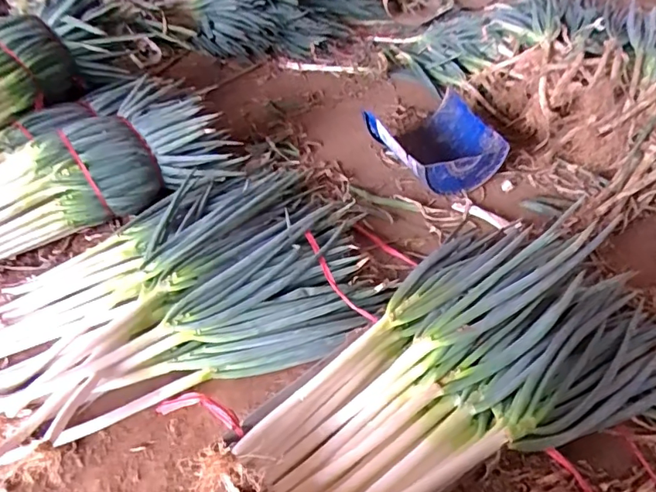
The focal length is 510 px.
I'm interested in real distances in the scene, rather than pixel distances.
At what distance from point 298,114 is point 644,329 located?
151.8 centimetres

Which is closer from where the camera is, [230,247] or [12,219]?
[230,247]

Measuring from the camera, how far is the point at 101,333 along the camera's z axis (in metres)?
1.087

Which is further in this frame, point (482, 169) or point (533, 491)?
point (482, 169)

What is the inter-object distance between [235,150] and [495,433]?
110.9cm

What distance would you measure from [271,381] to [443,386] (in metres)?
0.355

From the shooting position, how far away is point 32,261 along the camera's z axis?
1373mm

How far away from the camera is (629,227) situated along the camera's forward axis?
1.364 m

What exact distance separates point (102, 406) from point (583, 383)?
2.949ft

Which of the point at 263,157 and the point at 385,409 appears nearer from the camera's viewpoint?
the point at 385,409

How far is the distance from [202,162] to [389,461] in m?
1.011

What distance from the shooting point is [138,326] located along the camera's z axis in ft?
3.529

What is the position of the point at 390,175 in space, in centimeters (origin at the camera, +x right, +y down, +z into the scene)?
(20.4, -22.9, 166.8)

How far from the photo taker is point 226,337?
1046mm

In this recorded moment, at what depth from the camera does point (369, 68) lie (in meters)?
2.432

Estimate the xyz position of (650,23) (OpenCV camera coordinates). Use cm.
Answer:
(129.4, -89.3, 204.7)

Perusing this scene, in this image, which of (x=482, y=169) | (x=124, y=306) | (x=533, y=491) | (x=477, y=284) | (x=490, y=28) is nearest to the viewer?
(x=533, y=491)

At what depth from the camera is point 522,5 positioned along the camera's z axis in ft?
7.513

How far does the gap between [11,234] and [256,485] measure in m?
1.024

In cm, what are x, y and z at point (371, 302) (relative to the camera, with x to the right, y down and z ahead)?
(9.8, 12.6, 114.8)

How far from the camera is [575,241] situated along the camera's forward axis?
94.7 cm

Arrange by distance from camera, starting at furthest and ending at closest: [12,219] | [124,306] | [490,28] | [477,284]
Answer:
1. [490,28]
2. [12,219]
3. [124,306]
4. [477,284]

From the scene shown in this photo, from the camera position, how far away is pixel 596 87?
168.6 centimetres
